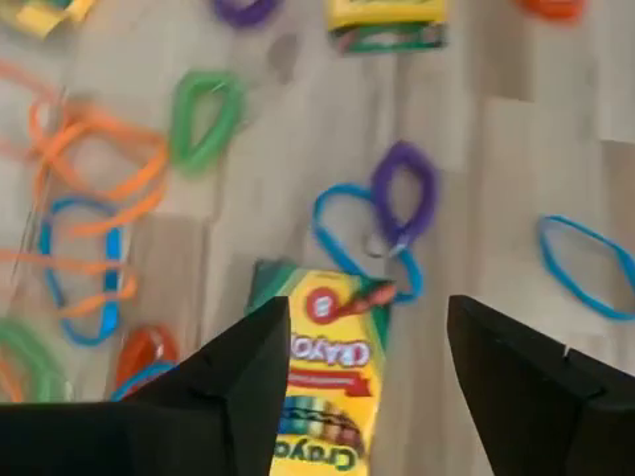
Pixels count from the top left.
[request] Has the box at x=327, y=377 got more than 0.1 meters of space between it and the camera? True or false?
[reply] true
[request] Would you say the surface at x=523, y=357 is behind the surface at x=618, y=114, depth-wise, from the camera's view? True or false?
[reply] false
[request] Quick sanity check: the surface at x=201, y=31 more than 0.48 meters out from the camera? True or false?
[reply] false
[request] Give me the range from the camera to the surface at x=527, y=35. Use meters. Leave out the unit.
[reply] 0.266
[request] The surface at x=228, y=102 is how far from the camera in meters? Leave out the unit.
[reply] 0.240
[request] Not the pixel distance, the real one: how far is the box at x=327, y=377 from the surface at x=618, y=114 in meters? Leave out the unit.
[reply] 0.243
